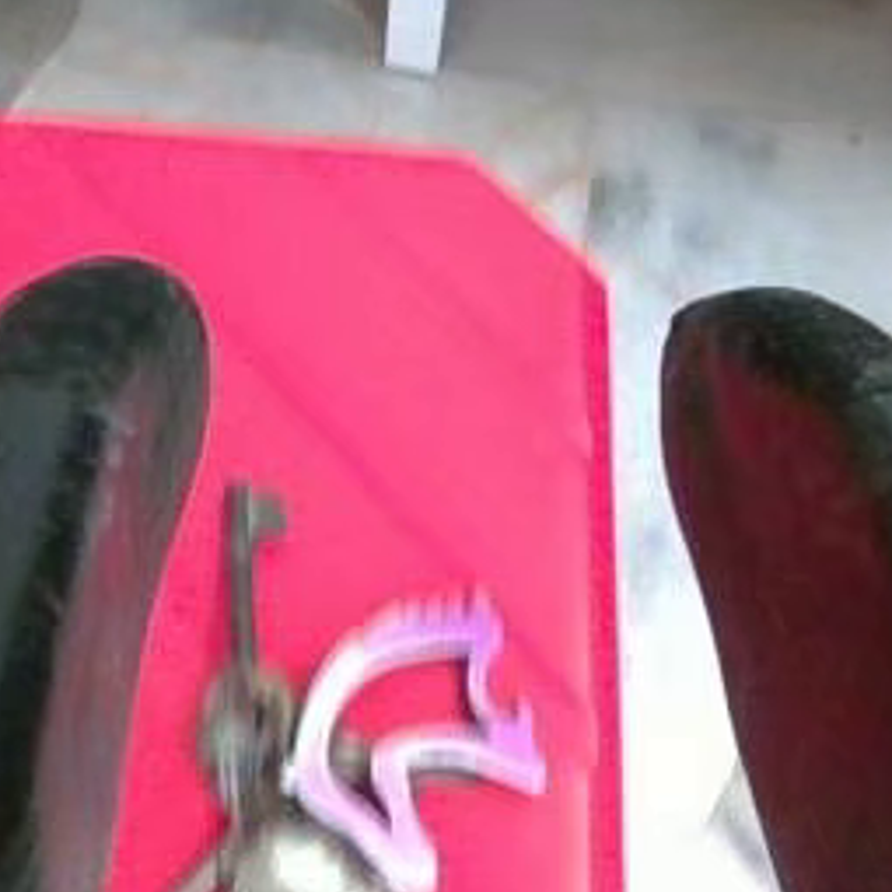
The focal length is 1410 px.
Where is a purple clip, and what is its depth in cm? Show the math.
Location: (407, 638)
Edge pixels: (327, 823), (493, 667)
Apparent span = √((493 - 327)² + (823 - 667)²) = 228 px
Physical span ≈ 4.5 cm
Distance from the camera = focal length · physical span / apparent span = 1410 · 4.5 / 228 = 27.8 cm
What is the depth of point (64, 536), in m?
0.064
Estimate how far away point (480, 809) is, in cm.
26.2
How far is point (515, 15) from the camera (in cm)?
101.7
